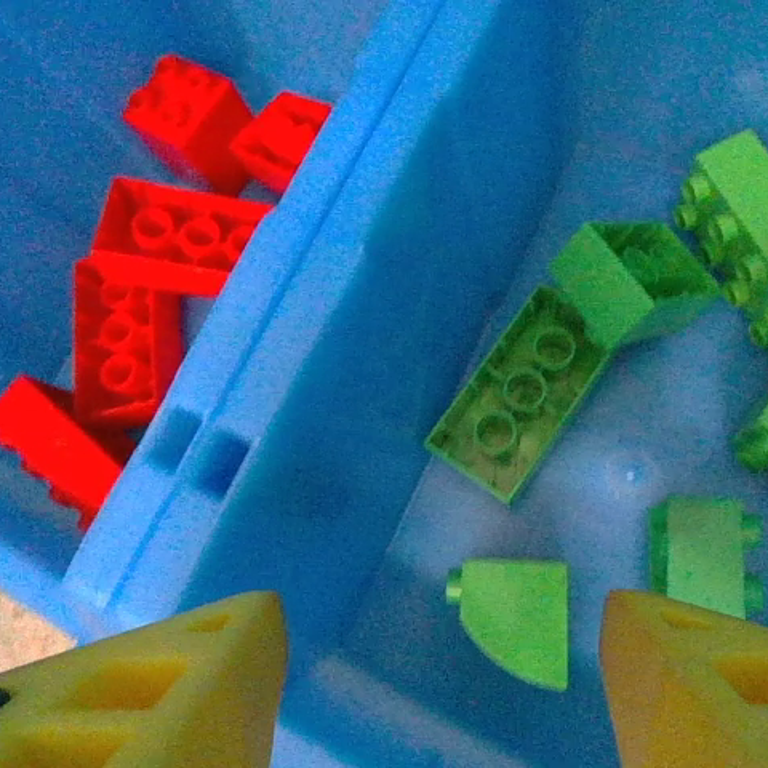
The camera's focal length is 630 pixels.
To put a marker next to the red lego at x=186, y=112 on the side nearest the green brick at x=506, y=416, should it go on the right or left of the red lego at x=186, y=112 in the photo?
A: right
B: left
A
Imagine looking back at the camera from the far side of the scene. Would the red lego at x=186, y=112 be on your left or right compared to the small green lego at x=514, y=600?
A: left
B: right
B
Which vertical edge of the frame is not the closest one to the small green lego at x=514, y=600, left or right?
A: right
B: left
B
